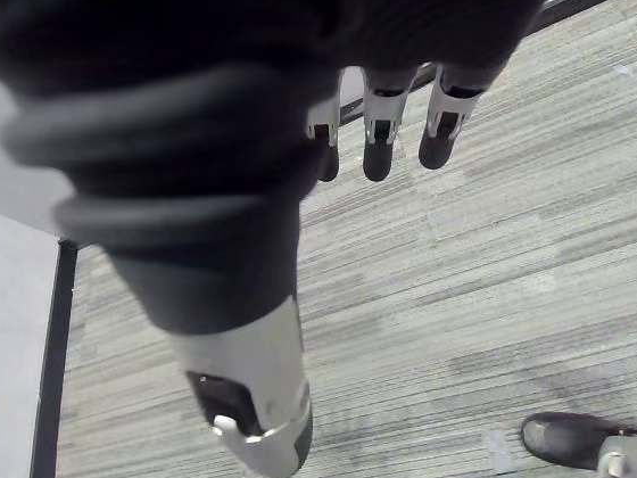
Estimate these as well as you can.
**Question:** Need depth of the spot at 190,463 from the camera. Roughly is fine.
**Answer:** Estimated at 27 inches.

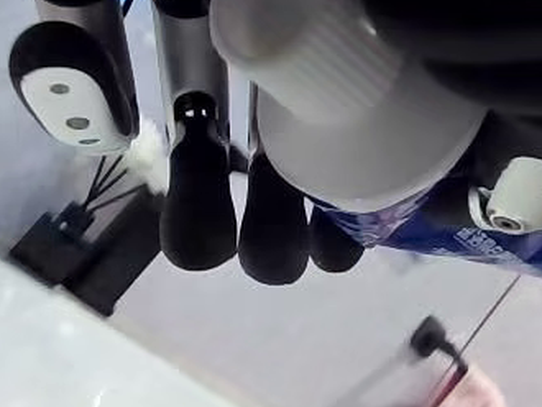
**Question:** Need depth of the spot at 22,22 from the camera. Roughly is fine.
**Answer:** Estimated at 15 inches.

